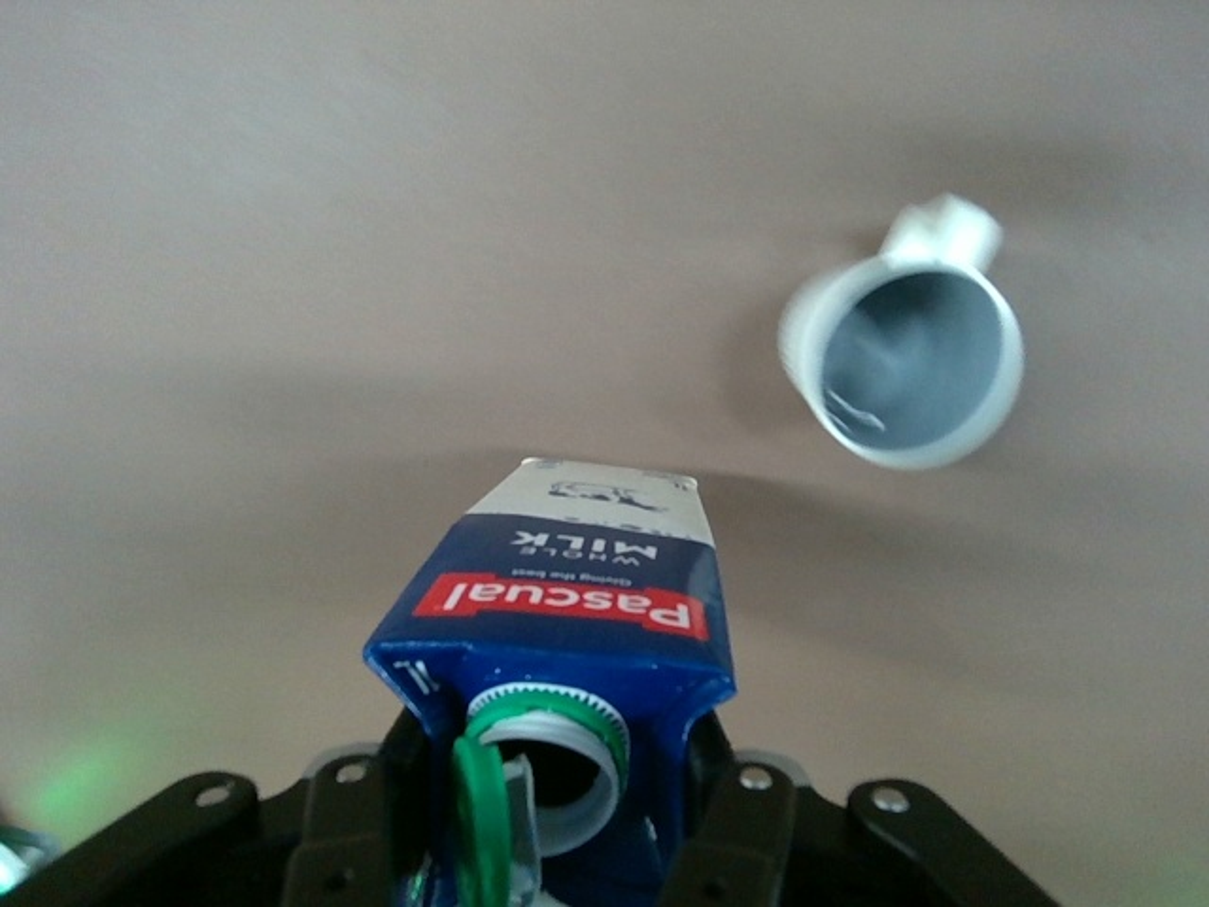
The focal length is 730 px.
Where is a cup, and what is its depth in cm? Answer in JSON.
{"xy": [907, 361], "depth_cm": 37.5}
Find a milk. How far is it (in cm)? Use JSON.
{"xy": [569, 626], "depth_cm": 13.6}
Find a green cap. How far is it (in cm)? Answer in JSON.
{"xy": [482, 832], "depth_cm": 11.1}
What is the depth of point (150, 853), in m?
0.094
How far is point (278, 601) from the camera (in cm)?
45.4
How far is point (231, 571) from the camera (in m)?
0.452
